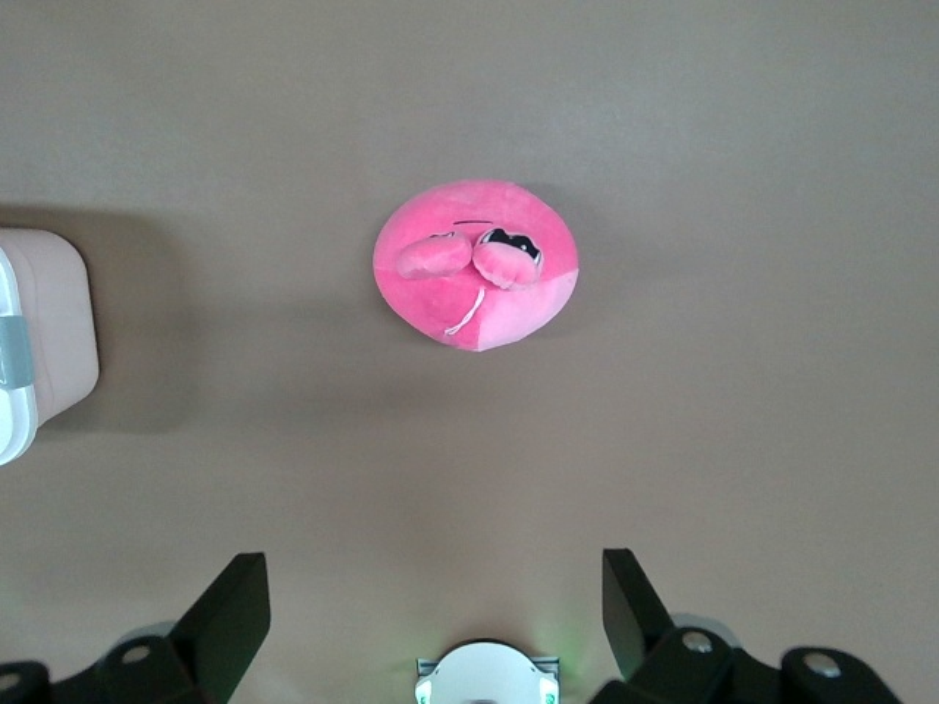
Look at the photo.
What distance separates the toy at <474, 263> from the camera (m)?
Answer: 0.447 m.
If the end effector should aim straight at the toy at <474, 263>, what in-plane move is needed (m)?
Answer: Right: 0.015 m and up: 0.098 m.
